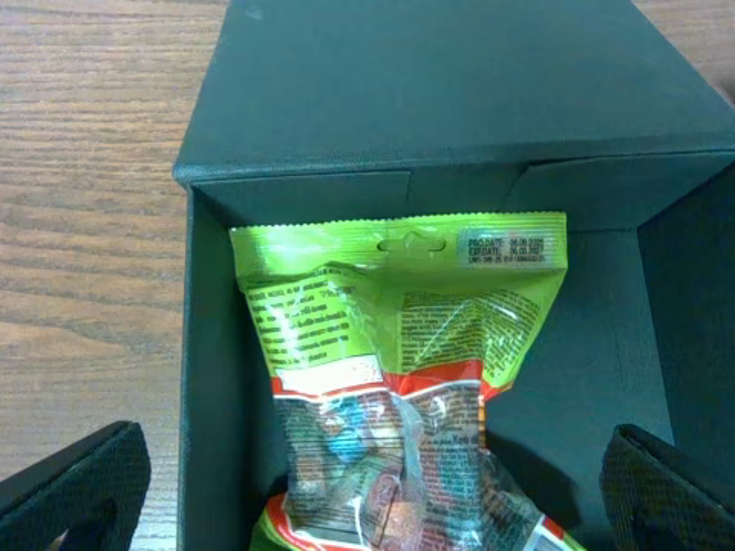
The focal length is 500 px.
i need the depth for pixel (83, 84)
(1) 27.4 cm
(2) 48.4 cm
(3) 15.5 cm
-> 1
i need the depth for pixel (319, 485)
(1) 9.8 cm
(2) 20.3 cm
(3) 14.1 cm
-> 2
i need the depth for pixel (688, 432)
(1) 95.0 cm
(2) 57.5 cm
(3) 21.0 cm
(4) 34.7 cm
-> 3
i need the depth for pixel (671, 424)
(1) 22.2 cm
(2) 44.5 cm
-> 1
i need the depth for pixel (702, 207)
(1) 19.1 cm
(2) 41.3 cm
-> 1
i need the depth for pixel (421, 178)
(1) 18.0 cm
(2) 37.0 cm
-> 1
